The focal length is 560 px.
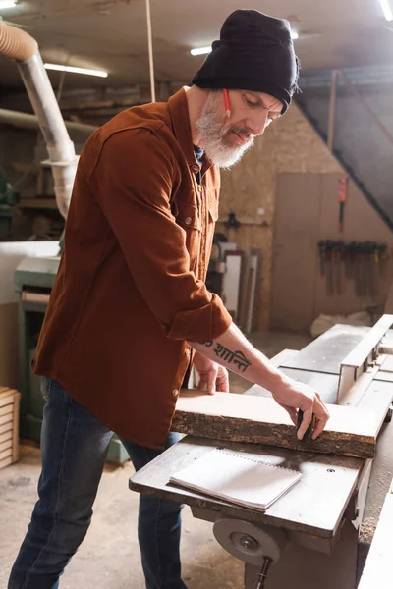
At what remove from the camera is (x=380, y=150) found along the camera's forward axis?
19.9ft

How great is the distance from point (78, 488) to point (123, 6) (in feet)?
13.5

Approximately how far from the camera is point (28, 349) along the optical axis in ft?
9.80

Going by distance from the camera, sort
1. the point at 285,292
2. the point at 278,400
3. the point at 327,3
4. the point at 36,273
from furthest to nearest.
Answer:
the point at 285,292
the point at 327,3
the point at 36,273
the point at 278,400

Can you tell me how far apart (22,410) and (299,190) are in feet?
13.0

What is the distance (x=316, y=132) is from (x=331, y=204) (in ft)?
2.52

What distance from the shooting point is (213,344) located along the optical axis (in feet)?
3.77

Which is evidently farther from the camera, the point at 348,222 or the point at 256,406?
the point at 348,222

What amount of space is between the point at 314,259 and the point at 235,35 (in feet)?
16.3

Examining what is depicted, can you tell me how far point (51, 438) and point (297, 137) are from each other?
5215mm

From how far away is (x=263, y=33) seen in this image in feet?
3.82

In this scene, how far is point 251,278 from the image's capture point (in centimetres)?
614

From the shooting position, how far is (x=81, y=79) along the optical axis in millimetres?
6645

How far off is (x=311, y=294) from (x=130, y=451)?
486 cm

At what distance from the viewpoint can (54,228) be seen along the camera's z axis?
21.6 ft

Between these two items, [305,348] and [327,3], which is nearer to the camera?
[305,348]

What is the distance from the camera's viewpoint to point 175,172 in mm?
1187

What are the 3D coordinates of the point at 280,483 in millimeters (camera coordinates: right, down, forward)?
(156, 351, 1041)

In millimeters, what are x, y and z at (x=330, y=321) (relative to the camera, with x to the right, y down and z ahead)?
(1366, 275, 5723)

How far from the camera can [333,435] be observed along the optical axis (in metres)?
1.17

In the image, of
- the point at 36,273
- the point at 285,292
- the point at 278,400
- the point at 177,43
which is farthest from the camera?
the point at 285,292

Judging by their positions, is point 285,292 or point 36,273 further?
point 285,292

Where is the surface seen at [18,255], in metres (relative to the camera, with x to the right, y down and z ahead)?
(-0.98, -0.21, 3.08)
